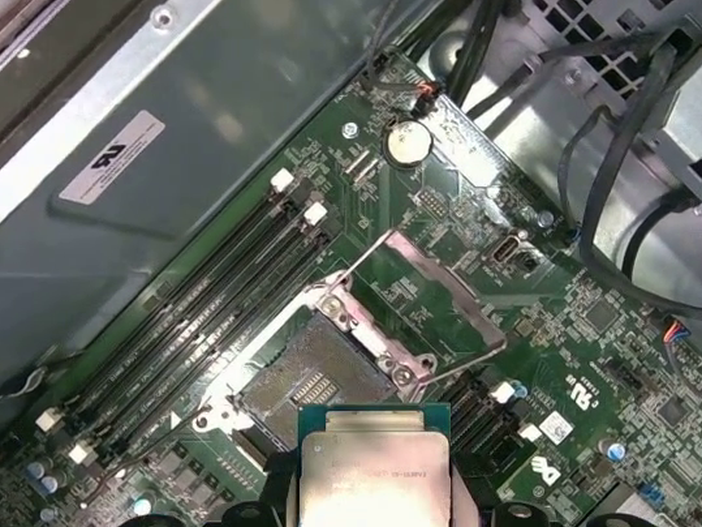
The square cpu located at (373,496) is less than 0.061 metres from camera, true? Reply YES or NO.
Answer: NO
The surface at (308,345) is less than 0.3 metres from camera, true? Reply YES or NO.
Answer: YES
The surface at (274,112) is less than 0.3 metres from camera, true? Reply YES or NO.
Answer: YES
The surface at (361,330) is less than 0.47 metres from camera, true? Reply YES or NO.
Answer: YES
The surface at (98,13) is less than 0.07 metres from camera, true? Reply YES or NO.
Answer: NO
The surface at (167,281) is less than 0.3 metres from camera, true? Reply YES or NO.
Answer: YES
